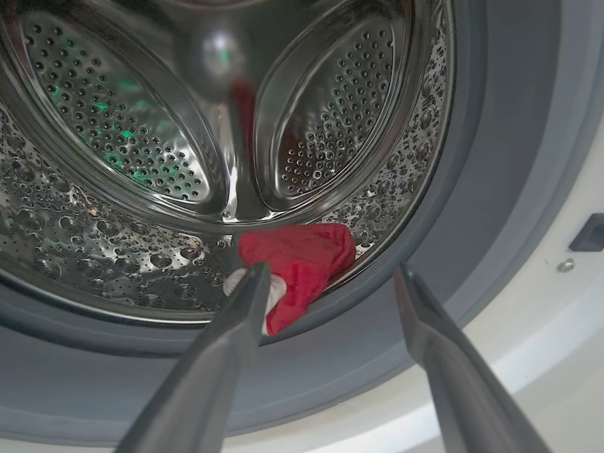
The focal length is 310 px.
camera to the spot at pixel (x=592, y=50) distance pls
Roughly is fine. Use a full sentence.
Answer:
The spot at pixel (x=592, y=50) appears at a camera distance of 7 cm.
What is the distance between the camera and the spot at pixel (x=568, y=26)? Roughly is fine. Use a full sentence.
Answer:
The z-distance from the camera to the spot at pixel (x=568, y=26) is 6 cm.
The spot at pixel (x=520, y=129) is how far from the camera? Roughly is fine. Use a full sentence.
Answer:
The spot at pixel (x=520, y=129) appears at a camera distance of 9 cm.
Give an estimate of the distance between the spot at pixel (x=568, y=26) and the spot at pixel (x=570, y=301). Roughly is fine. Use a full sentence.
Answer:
The spot at pixel (x=570, y=301) lies at a distance from the spot at pixel (x=568, y=26) of about 14 cm.
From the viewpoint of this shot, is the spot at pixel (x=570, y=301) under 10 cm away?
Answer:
Nope.
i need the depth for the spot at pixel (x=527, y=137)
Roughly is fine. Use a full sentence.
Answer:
In camera coordinates, the spot at pixel (x=527, y=137) has a depth of 9 cm.
